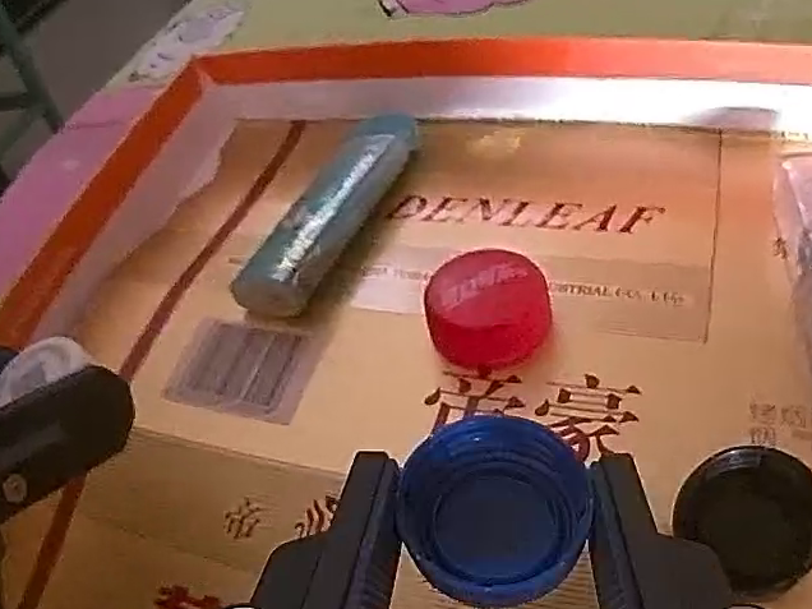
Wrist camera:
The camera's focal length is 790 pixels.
If you index the photo as a matrix with rows counted from the top, does the ribbed blue cap at (496, 524) sit in an earlier row than the red cap at (489, 304)?
No.
Suppose a laser rangefinder on the camera measures both. Which reflection returns later, the ribbed blue cap at (496, 524) or the red cap at (489, 304)?
The red cap.
